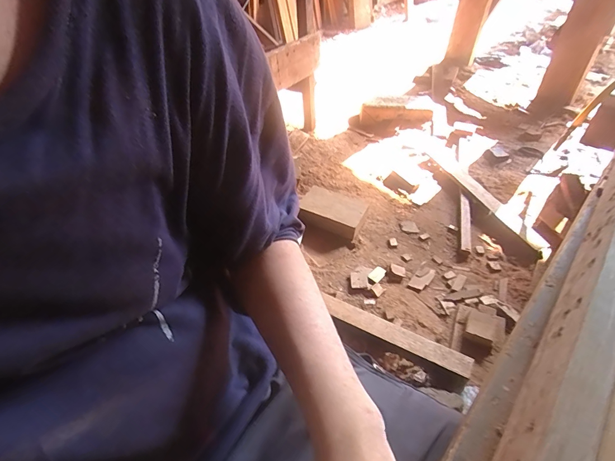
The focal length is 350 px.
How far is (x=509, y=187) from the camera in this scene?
3.453 ft

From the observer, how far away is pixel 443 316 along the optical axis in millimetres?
753

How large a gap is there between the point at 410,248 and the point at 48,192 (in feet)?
2.763

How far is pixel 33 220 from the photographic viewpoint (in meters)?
0.167

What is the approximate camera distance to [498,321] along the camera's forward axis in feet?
2.341

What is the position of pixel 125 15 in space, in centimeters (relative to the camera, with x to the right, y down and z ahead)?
(-9.3, -11.0, 17.8)

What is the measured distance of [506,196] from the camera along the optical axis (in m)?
1.021

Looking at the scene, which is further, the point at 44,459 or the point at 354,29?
the point at 354,29

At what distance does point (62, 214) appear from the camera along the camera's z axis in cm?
17.7

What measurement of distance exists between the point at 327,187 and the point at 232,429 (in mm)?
779

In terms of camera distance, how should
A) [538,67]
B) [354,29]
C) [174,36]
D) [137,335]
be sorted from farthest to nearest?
[354,29]
[538,67]
[137,335]
[174,36]

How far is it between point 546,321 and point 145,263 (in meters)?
0.423

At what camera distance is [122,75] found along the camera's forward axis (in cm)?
18.3

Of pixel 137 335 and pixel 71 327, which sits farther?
pixel 137 335

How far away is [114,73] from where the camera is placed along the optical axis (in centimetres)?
18.1

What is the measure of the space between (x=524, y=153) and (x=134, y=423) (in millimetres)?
1339

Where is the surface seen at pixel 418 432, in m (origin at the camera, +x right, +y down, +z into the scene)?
(0.122, 0.222, 0.384)

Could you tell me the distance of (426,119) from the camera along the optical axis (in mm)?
1346

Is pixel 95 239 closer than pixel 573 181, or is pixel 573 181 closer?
pixel 95 239

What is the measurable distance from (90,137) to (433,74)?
70.33 inches

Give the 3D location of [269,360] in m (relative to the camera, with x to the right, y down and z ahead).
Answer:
(-0.045, 0.154, 0.415)

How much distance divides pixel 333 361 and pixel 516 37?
8.049ft

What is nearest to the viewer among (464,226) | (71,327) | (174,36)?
(174,36)
